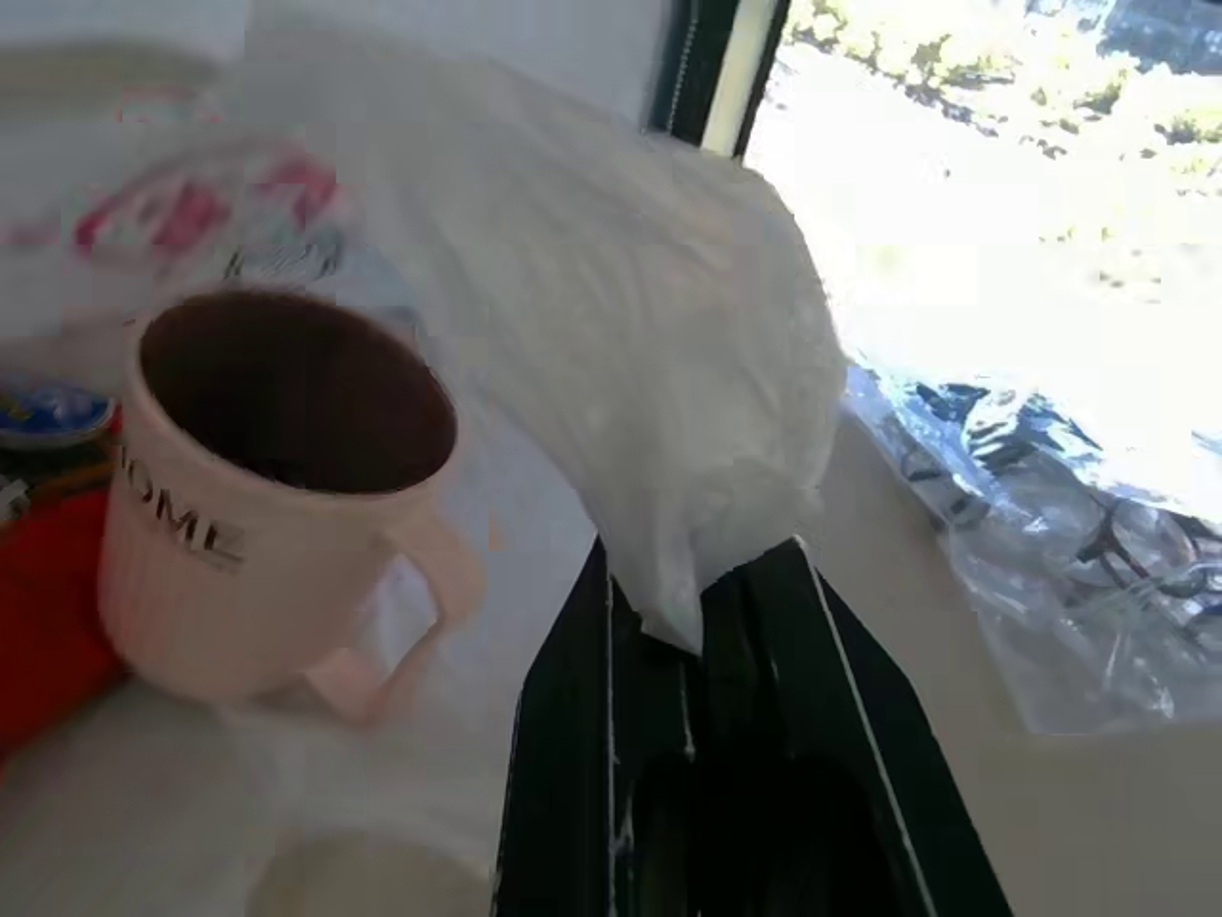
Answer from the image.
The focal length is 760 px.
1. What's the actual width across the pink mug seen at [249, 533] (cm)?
Looks like 7.5 centimetres.
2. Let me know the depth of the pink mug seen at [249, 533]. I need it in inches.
That's 6.5 inches.
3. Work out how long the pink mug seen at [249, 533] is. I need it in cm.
11.2 centimetres.
